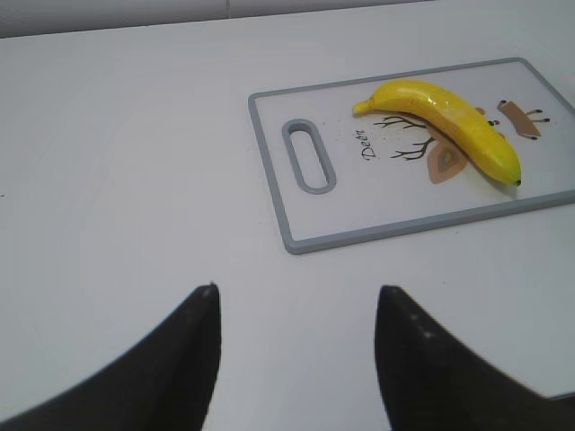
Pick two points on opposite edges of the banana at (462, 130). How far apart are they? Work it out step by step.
True size ≈ 16.1 cm
Edge pixels: (376, 90), (517, 156)
Size in the image = √((517 − 376)² + (156 − 90)²) = 156 px
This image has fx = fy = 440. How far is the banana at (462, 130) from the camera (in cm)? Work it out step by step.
Depth = focal length × true size / size in the image = 440 × 16.1 / 156 = 45.4 cm
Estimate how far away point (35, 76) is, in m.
0.555
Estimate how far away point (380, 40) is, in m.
0.606
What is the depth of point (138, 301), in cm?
36.6
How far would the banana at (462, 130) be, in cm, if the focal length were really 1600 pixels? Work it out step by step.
Depth = focal length × true size / size in the image = 1600 × 16.1 / 156 = 165.1 cm
